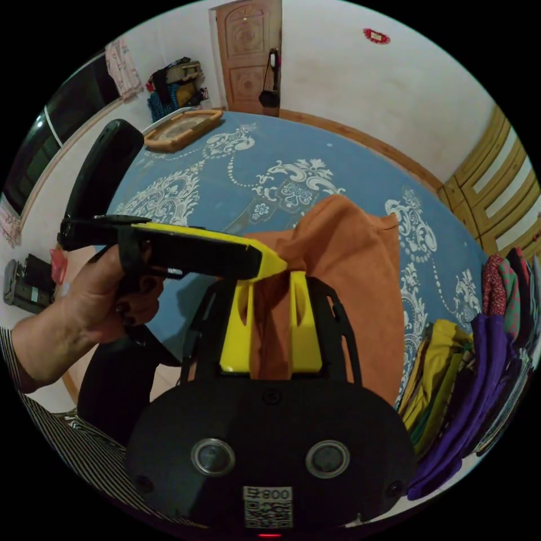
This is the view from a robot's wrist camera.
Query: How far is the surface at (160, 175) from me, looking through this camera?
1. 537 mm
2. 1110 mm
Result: 1.
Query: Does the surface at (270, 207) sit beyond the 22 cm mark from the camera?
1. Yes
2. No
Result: 1.
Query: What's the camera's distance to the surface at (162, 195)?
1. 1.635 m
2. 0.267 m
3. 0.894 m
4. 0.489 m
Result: 4.
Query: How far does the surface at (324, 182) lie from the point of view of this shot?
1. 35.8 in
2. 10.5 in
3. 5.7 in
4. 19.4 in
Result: 4.
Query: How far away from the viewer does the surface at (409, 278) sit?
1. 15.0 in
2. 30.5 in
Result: 1.
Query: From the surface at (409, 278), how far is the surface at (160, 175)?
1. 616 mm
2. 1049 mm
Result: 2.
